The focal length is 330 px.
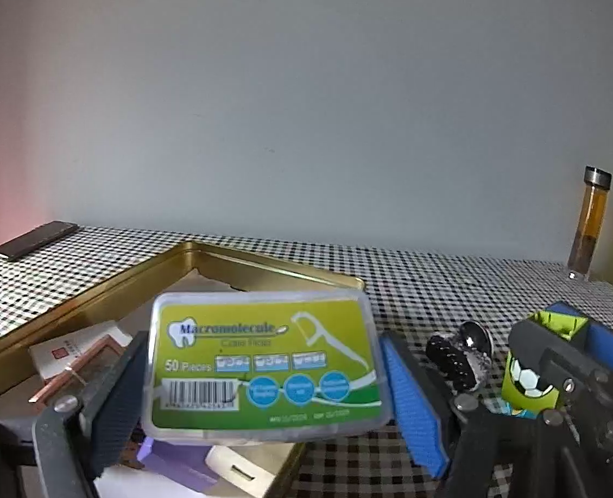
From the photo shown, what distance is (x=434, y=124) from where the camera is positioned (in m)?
0.47

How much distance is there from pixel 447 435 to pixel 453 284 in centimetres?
39.5

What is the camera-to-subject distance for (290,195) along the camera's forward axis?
0.51m

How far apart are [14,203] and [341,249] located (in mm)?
672

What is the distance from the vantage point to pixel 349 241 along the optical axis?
533mm

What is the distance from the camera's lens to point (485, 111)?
1.496 feet

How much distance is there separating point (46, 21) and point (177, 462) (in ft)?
2.38

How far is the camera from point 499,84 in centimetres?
43.9

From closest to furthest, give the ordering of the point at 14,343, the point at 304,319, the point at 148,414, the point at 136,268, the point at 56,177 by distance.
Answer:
the point at 148,414, the point at 304,319, the point at 14,343, the point at 136,268, the point at 56,177

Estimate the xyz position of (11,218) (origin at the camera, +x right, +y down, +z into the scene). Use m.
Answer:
(-0.634, -0.067, 0.505)

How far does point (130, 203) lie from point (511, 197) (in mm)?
668

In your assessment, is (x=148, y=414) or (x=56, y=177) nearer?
(x=148, y=414)

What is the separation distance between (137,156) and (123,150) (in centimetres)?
2.9

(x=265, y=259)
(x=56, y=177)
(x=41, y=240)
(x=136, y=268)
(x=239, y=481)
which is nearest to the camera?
(x=239, y=481)

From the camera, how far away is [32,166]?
47.1 centimetres

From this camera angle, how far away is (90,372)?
0.515 ft

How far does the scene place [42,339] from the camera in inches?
6.94

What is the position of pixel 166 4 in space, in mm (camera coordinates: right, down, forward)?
(-210, -395, 388)

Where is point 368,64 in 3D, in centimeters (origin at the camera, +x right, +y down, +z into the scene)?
(9.9, -27.2, 43.5)

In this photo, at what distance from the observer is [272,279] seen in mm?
324

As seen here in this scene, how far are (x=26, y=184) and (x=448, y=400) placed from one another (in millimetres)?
741

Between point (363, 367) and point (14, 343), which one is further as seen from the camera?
point (14, 343)

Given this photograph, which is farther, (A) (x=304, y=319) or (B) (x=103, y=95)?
(B) (x=103, y=95)
